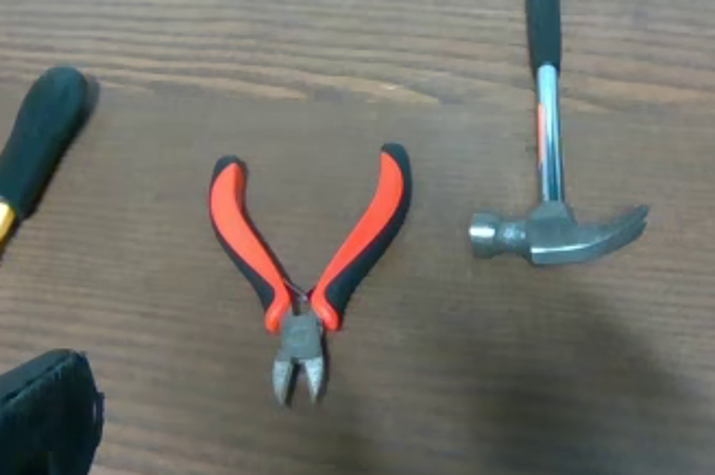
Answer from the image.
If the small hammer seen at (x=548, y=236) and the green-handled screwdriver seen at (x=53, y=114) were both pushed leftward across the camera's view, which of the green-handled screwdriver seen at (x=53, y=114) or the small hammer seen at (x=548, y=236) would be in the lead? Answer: The green-handled screwdriver.
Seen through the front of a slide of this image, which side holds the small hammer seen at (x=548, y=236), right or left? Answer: Right.
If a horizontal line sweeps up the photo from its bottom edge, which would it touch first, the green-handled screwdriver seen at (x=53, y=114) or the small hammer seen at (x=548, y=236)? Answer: The small hammer.
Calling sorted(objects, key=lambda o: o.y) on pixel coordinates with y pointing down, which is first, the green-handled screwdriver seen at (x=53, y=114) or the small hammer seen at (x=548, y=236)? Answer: The green-handled screwdriver.
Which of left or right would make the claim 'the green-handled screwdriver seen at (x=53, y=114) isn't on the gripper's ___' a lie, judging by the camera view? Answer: Left.
